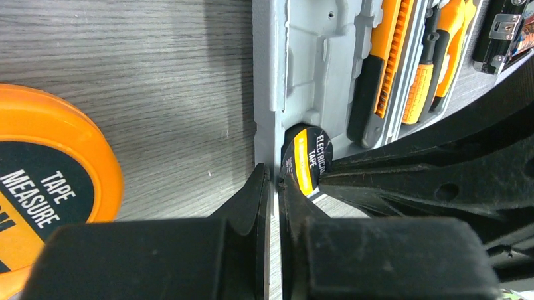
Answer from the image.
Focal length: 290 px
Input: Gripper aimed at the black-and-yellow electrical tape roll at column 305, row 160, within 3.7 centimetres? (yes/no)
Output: yes
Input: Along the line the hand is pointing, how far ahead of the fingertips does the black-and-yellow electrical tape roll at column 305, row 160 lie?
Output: 1.5 centimetres
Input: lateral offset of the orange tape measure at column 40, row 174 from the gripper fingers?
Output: 6.4 centimetres left
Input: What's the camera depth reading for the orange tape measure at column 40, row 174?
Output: 7.8 centimetres
